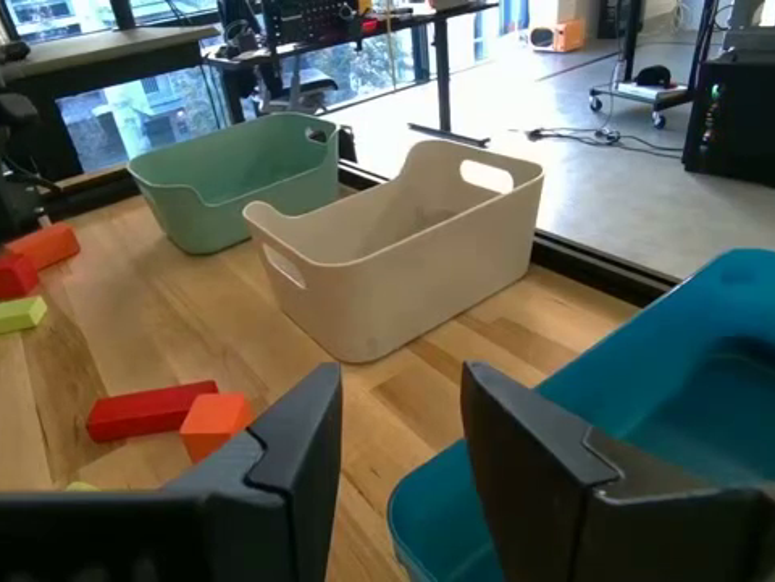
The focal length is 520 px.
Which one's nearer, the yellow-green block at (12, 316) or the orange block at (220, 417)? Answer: the orange block
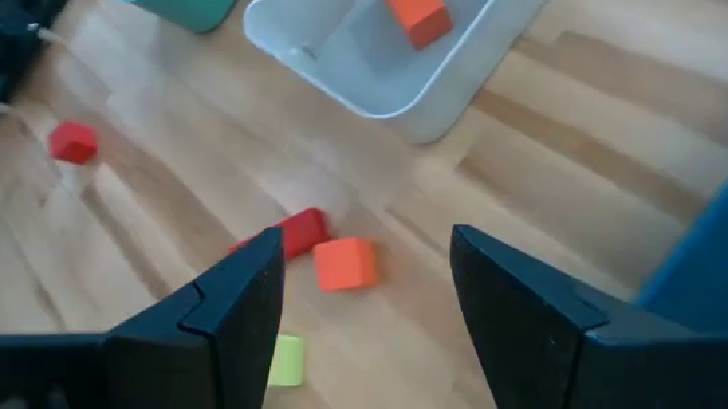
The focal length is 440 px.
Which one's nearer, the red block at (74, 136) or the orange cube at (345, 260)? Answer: the orange cube
